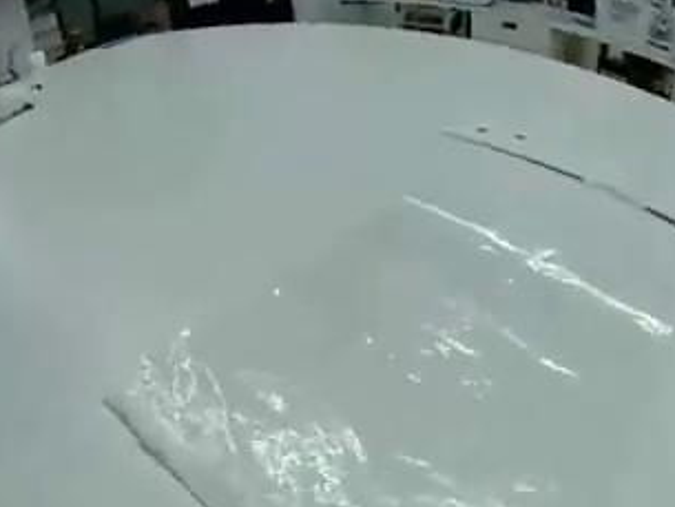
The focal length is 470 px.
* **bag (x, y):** (406,388)
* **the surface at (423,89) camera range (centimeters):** 52.1
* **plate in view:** No
